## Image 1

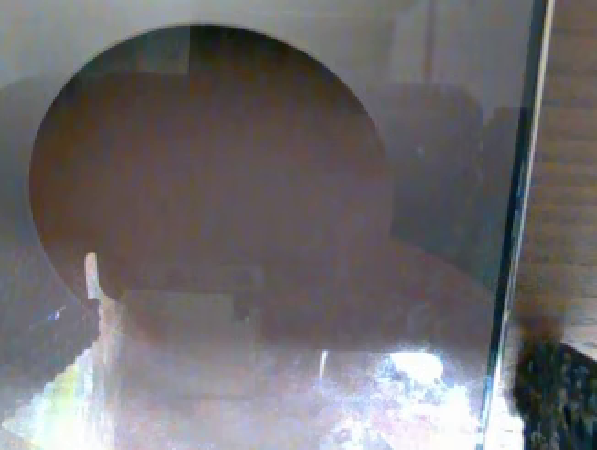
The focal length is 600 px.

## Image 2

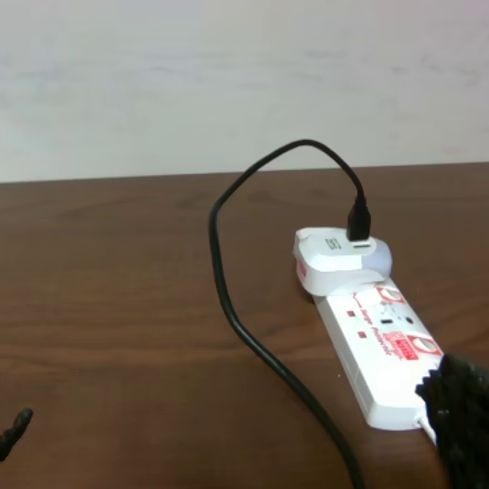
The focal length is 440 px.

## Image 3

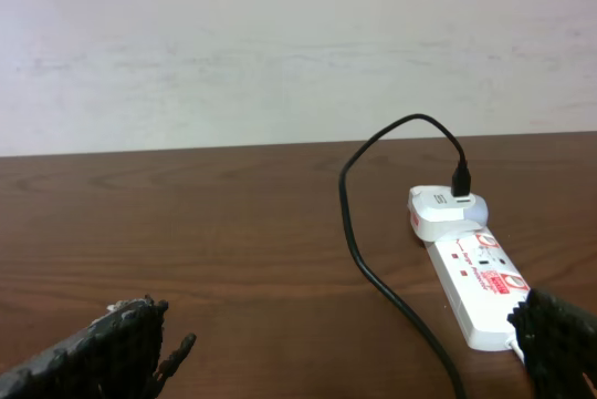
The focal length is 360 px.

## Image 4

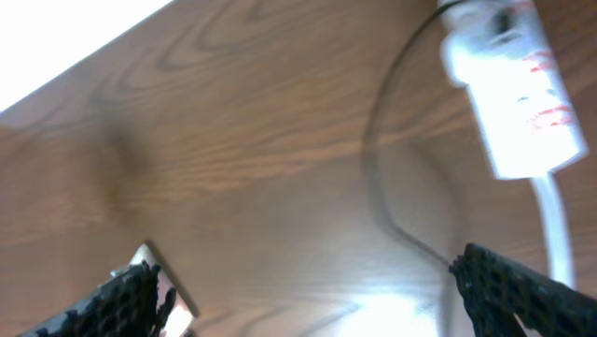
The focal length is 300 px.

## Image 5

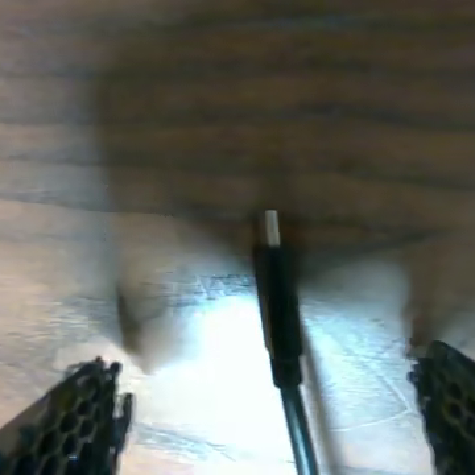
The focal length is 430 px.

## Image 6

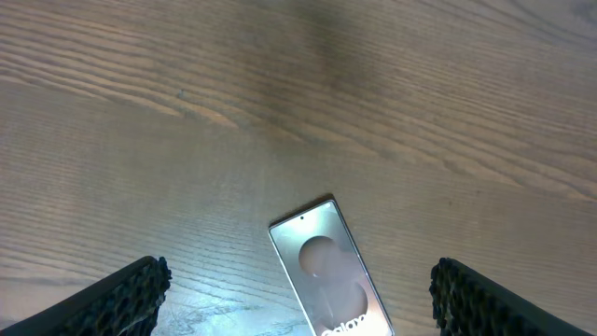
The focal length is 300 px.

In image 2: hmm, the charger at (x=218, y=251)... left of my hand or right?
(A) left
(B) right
B
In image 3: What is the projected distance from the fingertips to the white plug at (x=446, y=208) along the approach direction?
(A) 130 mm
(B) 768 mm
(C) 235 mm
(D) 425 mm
C
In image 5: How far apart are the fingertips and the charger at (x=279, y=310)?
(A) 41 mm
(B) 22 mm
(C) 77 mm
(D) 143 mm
B
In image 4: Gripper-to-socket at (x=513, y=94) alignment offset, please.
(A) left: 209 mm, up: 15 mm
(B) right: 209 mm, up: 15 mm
B
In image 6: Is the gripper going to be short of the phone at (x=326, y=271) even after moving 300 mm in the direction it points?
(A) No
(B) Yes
A
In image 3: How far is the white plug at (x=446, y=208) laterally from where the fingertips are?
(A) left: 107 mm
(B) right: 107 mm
B
